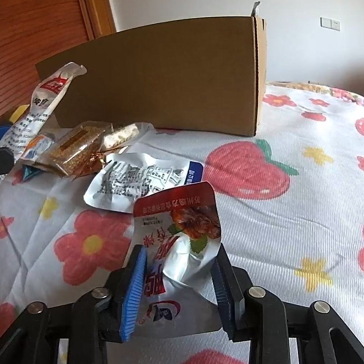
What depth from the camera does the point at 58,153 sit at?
0.695ft

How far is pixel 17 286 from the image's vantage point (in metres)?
0.116

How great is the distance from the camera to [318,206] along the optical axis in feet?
0.457

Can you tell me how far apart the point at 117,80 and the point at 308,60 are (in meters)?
1.863

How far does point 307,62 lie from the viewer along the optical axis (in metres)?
1.415

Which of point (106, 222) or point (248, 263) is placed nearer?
point (248, 263)

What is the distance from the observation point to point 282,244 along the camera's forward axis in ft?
0.405

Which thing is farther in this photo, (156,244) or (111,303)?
(156,244)

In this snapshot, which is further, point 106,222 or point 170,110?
point 170,110

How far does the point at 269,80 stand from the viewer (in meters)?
1.680

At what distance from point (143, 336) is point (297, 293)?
0.278 ft

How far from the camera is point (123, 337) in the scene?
0.060 meters

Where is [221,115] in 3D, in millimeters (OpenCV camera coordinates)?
(40, -67, 211)

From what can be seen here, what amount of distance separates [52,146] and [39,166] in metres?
0.031

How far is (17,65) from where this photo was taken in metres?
0.619

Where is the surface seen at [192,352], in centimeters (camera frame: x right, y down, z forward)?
(0.6, 8.3, 8.4)

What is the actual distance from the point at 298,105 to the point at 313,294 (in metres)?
0.262
